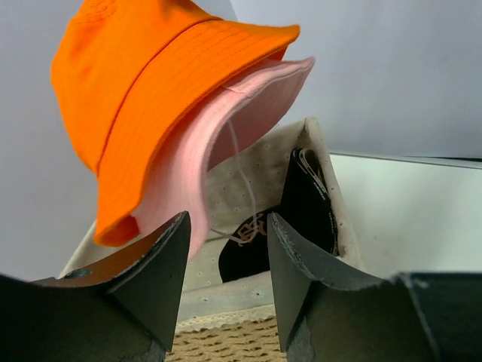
If only the gripper can be moved, which way, right or left, should it go in the camera image to line up with the black cap located at column 305, row 200? Return JSON.
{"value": "right"}

Suppose both were swapped for identical balls at the same spots. Which ball would appear tinier, the orange hat located at column 151, row 83 or the black cap located at column 305, row 200? Return JSON.
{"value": "the black cap"}

To get the orange hat located at column 151, row 83 sliding away from the black cap located at column 305, row 200, which side of it do I hit, right or left, camera view? Return JSON.
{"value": "right"}

Would the orange hat located at column 151, row 83 survive a crop that discards everything to the right of the gripper? Return JSON.
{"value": "yes"}

